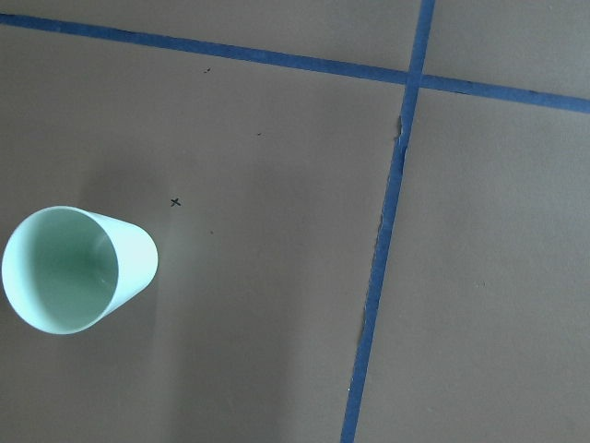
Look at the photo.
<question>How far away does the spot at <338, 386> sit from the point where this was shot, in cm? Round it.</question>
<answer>33 centimetres</answer>
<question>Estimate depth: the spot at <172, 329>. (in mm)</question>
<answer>335 millimetres</answer>
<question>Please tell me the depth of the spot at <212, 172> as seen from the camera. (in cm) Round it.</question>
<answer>33 centimetres</answer>
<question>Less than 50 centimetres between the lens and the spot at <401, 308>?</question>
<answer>yes</answer>
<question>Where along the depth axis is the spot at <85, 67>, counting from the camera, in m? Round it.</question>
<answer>0.34 metres</answer>
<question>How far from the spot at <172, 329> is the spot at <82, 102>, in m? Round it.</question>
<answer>0.19 metres</answer>
